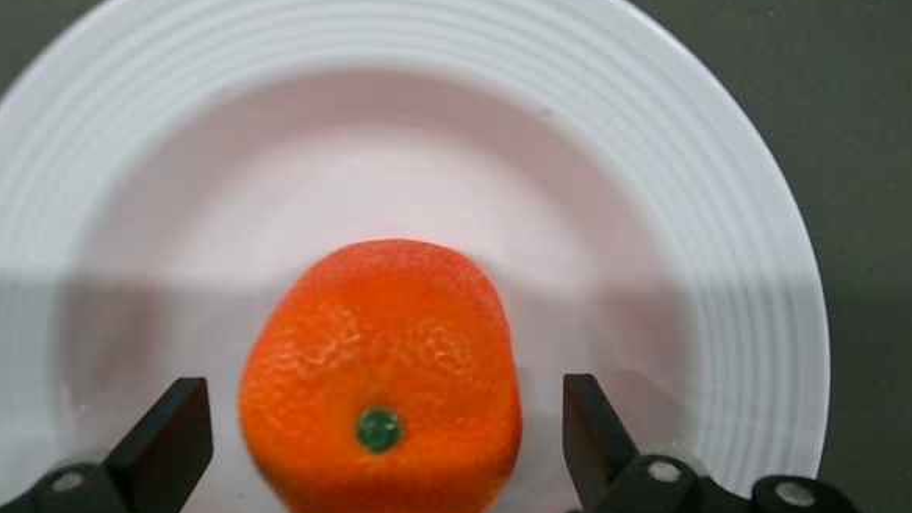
[INFO] Cam-frame gripper up/down to face the plate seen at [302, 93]: up
[INFO] the orange distance from fingertips: 5 centimetres
[INFO] the plate lateral side relative to the gripper: left
